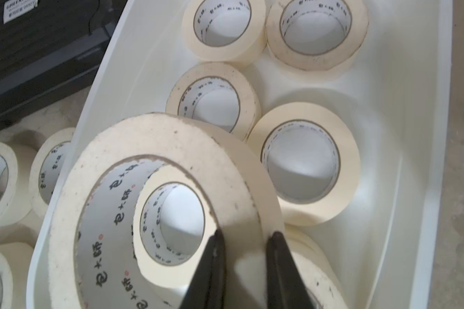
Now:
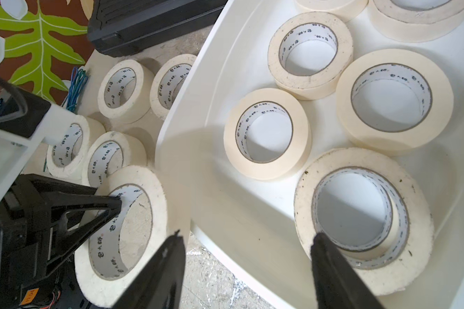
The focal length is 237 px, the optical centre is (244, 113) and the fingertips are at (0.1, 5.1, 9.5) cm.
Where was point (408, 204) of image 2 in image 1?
out of view
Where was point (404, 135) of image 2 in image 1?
[321, 204]
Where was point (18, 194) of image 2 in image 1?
out of view
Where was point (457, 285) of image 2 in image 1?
out of view
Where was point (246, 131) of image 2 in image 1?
[159, 214]
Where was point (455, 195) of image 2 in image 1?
[373, 277]
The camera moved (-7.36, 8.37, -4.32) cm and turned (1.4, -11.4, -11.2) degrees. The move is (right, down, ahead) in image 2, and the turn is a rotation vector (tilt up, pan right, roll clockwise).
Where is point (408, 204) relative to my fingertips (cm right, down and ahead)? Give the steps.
Same point in image 1: out of view, so can't triangulate
Depth by eye ≈ 20.4 cm
Right of the camera ≈ 14.2 cm
Down from the camera ≈ 7.3 cm
From the fingertips = (right, down, depth) − fingertips = (14.2, 7.3, 20.4) − (0.1, 5.1, 9.5) = (14.1, 2.2, 10.9) cm
Would the fingertips close on that exact spot? no
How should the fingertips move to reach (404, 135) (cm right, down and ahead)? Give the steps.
Same point in image 1: (321, 204)
Lens distortion: small
Corrected for the turn = (321, 204) rotated by (-1.4, 11.4, 11.2) degrees = (356, 238)
Disparity in y = 238 − 135 = 103 px
Pixels from centre = 238 − 113 = 125 px
Depth = (focal length × move down − pixels from centre × move ahead) / disparity = (237 × 8.37 − 125 × (-4.32)) / 103 = (1983.69 − (-540)) / 103 = 2523.69 / 103 = 24.5 cm
Right of the camera ≈ 16.7 cm
Down from the camera ≈ 2.1 cm
From the fingertips = (right, down, depth) − fingertips = (16.7, 2.1, 24.5) − (0.1, 5.1, 9.5) = (16.6, -3.0, 15.0) cm
Would the fingertips close on that exact spot? no
